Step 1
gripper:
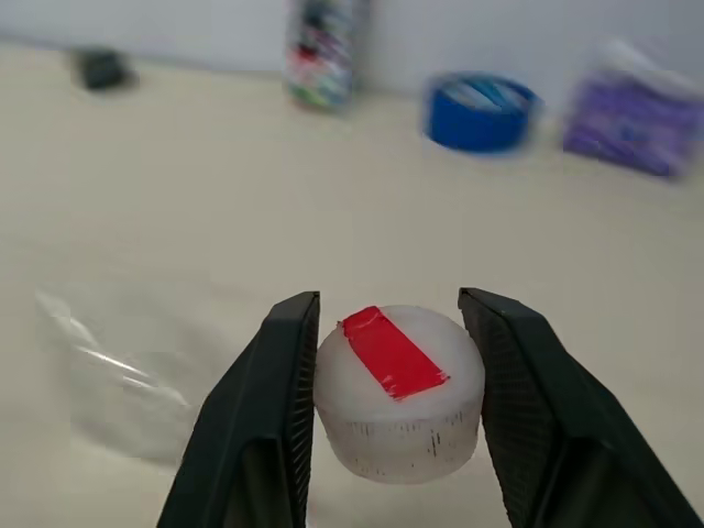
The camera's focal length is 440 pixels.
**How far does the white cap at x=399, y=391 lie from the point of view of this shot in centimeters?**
Around 7.5 centimeters

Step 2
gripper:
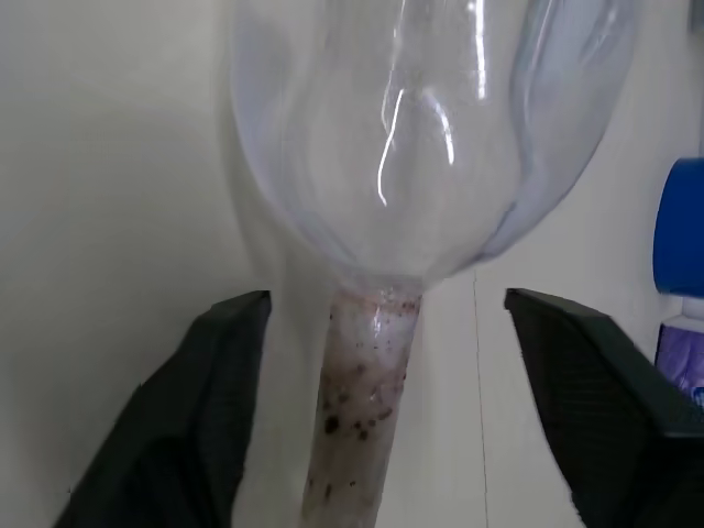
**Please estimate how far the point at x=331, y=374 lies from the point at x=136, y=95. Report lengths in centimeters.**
Around 6.7 centimeters

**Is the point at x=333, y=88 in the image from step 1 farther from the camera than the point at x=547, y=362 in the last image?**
Yes

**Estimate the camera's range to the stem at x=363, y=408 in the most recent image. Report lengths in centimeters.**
Around 9.0 centimeters

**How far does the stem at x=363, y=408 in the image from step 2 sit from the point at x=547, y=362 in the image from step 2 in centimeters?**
Around 3.7 centimeters

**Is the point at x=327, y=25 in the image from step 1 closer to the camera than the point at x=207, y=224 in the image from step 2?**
No

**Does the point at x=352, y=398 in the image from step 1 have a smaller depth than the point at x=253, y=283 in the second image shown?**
Yes

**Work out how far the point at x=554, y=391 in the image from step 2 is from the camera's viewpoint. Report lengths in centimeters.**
Around 8.1 centimeters

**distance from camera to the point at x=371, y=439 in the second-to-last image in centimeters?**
Around 7.6 centimeters

